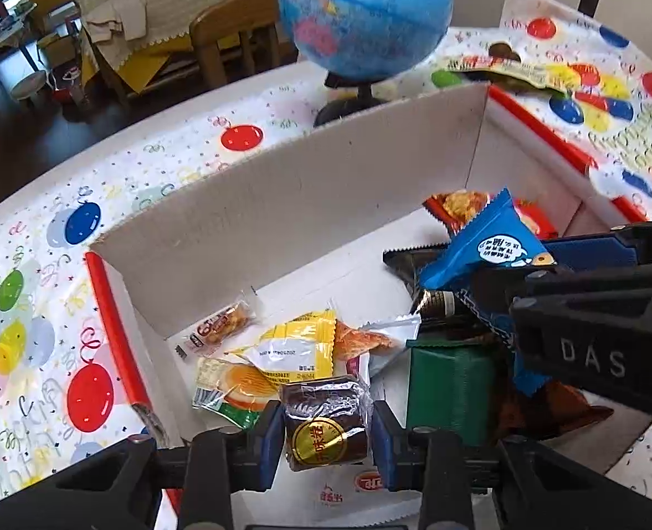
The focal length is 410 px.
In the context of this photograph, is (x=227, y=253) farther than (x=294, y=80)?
No

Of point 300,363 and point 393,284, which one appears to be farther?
point 393,284

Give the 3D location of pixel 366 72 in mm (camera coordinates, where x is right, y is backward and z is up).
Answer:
(31, -297, 150)

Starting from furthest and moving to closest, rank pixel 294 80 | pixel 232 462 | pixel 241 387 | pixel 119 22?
pixel 119 22 → pixel 294 80 → pixel 241 387 → pixel 232 462

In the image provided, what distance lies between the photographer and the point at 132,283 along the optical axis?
0.222 m

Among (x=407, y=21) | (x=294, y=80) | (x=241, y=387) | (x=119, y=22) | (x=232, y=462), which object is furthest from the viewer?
(x=119, y=22)

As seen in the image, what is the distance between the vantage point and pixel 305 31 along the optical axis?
271 millimetres

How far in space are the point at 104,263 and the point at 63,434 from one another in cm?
14.5

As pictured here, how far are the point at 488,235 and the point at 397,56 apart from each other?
7.02 inches

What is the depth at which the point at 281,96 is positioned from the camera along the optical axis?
44.1 cm

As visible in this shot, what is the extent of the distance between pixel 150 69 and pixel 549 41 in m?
1.697

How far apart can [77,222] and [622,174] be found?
55.2 centimetres

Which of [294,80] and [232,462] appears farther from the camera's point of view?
[294,80]

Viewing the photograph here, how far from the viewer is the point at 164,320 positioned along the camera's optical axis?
10.18 inches

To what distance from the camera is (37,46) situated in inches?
97.91

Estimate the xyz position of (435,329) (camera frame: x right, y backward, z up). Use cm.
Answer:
(6.3, -23.2, -3.7)

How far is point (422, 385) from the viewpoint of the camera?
0.211 m

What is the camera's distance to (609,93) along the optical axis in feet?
1.347

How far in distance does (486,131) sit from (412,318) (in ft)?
0.524

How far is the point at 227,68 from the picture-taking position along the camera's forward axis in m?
1.785

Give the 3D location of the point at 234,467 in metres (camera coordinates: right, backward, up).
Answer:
(-0.023, -0.094, -0.051)

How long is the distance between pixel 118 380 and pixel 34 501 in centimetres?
22.7

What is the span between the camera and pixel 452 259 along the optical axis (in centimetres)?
17.2
